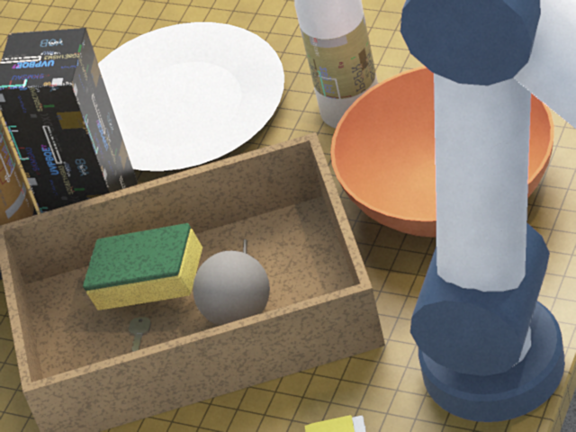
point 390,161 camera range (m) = 1.9
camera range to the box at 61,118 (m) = 1.8
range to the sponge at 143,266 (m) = 1.8
